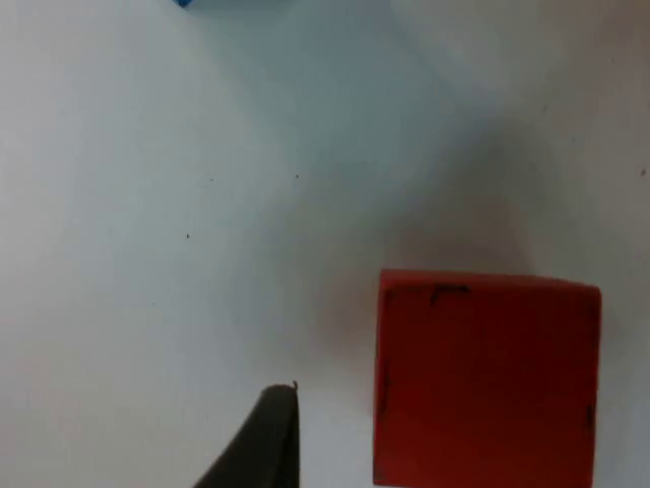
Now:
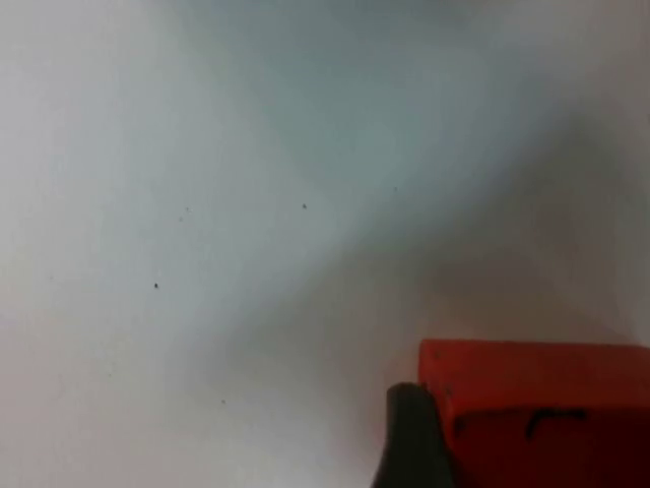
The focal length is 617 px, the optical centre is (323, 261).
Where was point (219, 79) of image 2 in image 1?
[239, 86]
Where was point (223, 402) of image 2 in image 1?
[242, 320]
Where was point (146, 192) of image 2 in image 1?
[186, 168]
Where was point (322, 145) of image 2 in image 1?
[313, 133]
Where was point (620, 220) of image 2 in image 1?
[526, 183]
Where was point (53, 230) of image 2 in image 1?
[118, 196]
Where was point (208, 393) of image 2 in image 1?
[231, 314]
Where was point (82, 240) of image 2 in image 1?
[140, 203]
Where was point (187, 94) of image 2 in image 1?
[215, 97]
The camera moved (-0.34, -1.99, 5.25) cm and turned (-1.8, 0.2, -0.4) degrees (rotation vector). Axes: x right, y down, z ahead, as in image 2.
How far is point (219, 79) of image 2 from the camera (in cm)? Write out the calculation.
In image 1: (239, 86)
Lens distortion: small
With the camera's turn undone = (239, 86) rotated by (1.8, -0.2, 0.4) degrees = (237, 64)
Shift in x = 237 − 219 = 18 px
Pixels from centre = 237 − 323 = -86 px
Depth = (focal length × move right − pixels from centre × move ahead) ÷ shift = (617 × (-0.34) − (-86) × 5.25) ÷ 18 = (-209.78 − (-451.5)) ÷ 18 = 241.72 ÷ 18 = 13.4 cm
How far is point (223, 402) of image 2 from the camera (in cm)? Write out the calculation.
In image 1: (242, 320)
Lens distortion: small
With the camera's turn undone = (242, 320) rotated by (1.8, -0.2, 0.4) degrees = (240, 300)
Shift in y = 300 − 402 = -102 px
Pixels from centre = 300 − 261 = 39 px
Depth = (focal length × move down − pixels from centre × move ahead) ÷ shift = (617 × (-1.99) − 39 × 5.25) ÷ (-102) = (-1227.83 − 204.75) ÷ (-102) = -1432.58 ÷ (-102) = 14.0 cm
